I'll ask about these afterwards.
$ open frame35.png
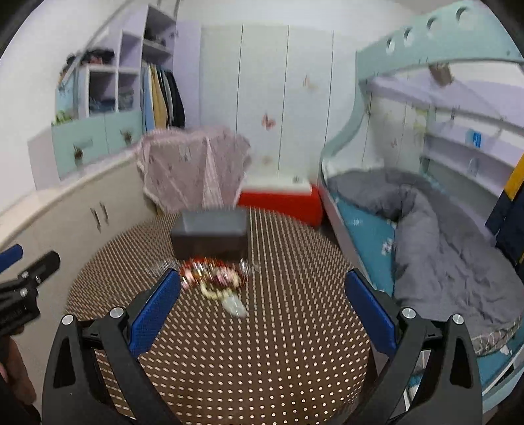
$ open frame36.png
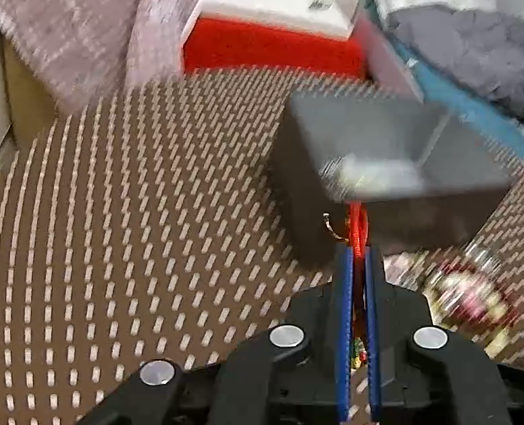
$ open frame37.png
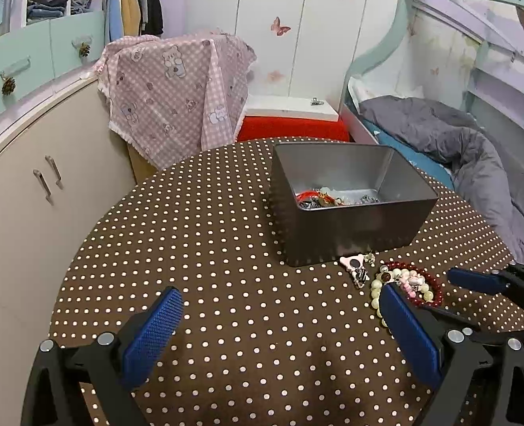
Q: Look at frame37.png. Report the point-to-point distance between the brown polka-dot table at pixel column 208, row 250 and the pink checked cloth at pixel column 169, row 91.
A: 0.828m.
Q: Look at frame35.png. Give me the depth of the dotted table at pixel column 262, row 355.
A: 0.207m.
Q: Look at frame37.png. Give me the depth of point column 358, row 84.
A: 1.354m.
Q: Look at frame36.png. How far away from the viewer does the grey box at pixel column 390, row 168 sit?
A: 0.222m.
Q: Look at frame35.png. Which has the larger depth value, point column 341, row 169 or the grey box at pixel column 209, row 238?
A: Point column 341, row 169.
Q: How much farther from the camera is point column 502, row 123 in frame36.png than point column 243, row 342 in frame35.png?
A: 0.833m.
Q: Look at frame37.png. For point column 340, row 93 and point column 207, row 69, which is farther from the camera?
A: Point column 340, row 93.
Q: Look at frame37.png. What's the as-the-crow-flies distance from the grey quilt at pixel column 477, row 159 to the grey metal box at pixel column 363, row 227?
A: 0.967m.
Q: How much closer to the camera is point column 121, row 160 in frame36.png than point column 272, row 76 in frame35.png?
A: 1.157m.
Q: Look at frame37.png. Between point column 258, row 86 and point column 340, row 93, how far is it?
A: 0.574m.
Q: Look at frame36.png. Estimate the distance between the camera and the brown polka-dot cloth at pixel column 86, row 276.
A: 0.214m.
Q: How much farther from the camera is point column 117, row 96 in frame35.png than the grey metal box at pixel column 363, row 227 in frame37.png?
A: 0.657m.
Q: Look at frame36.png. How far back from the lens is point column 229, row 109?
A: 0.340m.
